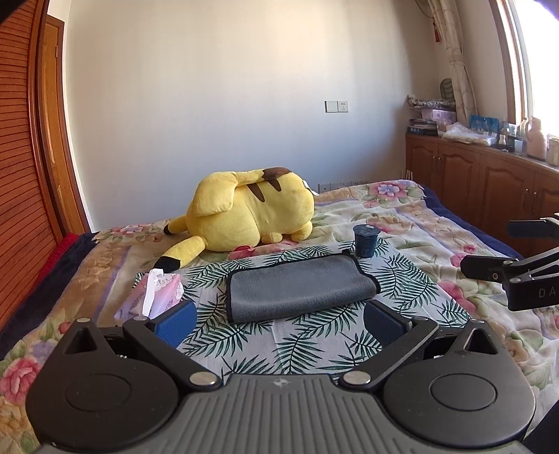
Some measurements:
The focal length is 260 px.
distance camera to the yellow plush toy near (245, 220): 72.2cm
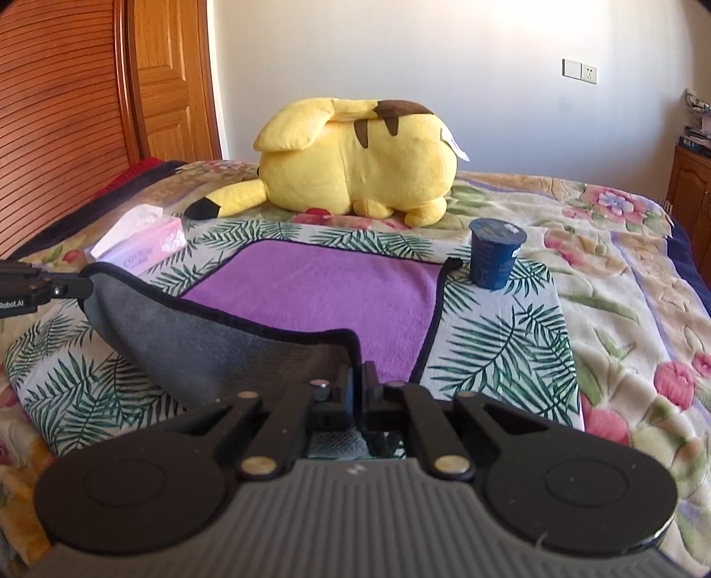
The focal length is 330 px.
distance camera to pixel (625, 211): 57.3cm
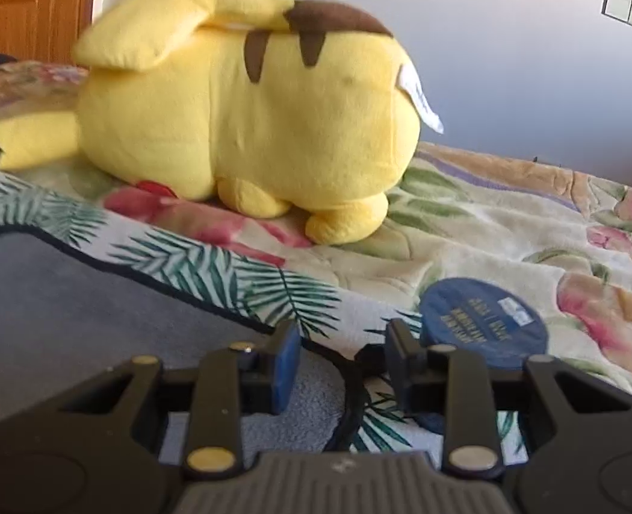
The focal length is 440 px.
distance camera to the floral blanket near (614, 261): 44.6cm
